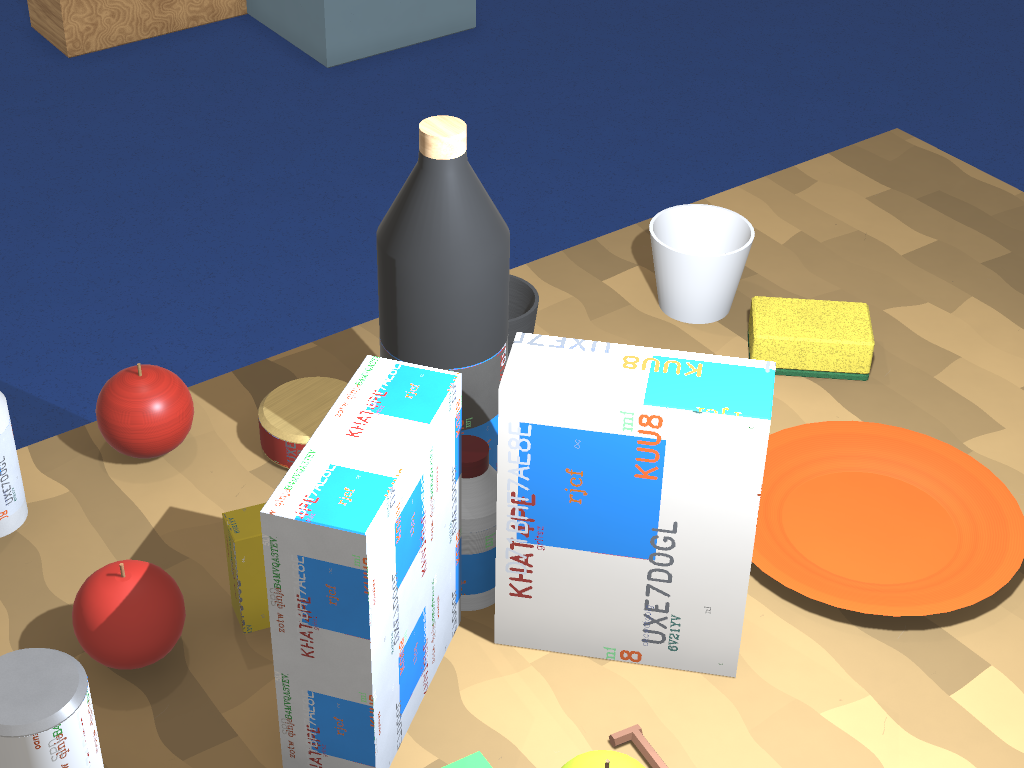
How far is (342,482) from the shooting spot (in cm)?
91.3

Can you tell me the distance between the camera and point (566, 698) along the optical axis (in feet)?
3.49

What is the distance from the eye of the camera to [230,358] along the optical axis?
96.91 inches

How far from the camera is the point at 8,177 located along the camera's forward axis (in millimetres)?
2904

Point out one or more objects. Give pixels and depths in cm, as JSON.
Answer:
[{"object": "plate", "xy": [884, 520], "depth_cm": 121.0}]

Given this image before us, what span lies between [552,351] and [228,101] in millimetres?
2290

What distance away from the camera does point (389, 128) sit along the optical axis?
3087mm

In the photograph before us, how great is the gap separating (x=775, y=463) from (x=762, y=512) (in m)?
0.06

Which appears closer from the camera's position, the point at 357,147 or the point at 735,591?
the point at 735,591

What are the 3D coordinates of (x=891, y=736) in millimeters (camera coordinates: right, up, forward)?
(240, -223, 1043)

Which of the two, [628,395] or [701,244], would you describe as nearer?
[628,395]

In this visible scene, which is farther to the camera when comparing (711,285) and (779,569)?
(711,285)

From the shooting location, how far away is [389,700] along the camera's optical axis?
985 mm

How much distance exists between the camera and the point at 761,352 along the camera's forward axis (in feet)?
4.44

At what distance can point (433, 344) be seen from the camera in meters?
1.08

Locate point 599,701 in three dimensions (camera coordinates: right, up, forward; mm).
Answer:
(56, -205, 1063)

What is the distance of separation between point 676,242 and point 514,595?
48.2 cm

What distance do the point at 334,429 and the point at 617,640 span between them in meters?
0.26
